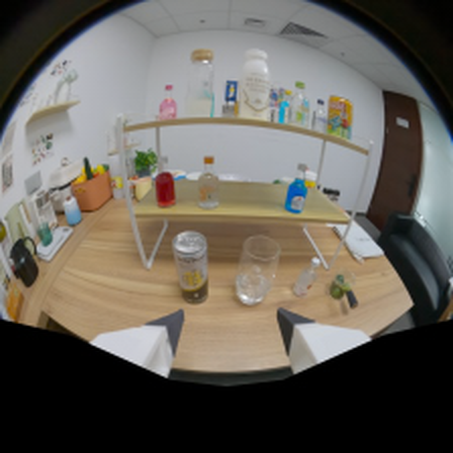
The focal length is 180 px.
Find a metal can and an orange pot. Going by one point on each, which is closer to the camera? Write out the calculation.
Metal can: at (191, 267), depth ≈ 27.1 cm
Orange pot: at (94, 189), depth ≈ 58.7 cm
Compare the depths: 27.1 < 58.7
Answer: metal can
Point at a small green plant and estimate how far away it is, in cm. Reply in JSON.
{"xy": [146, 160], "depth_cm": 130.5}
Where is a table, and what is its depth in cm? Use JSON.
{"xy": [112, 294], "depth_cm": 31.9}
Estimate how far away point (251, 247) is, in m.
0.316
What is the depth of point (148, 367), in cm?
5.3
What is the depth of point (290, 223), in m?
0.617
